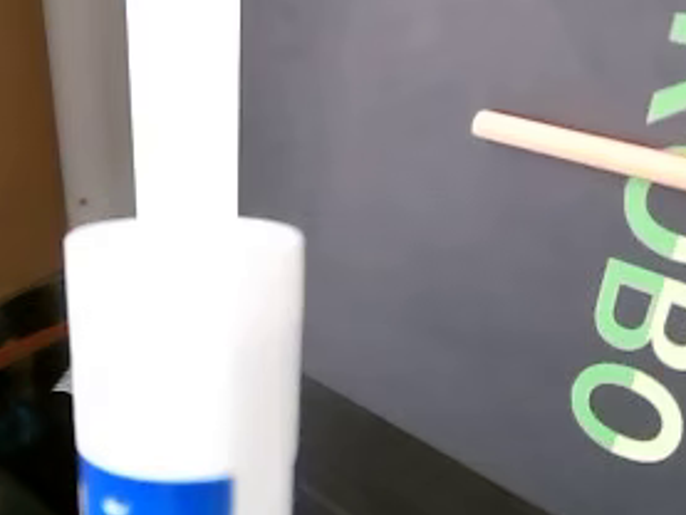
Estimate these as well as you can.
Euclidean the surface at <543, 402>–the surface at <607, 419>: 0.025 m
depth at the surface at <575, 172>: 0.306 m
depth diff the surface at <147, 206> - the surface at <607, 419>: 0.131 m
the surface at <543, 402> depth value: 0.349 m
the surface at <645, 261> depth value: 0.303 m
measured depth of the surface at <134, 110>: 0.442 m
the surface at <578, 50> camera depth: 0.291 m
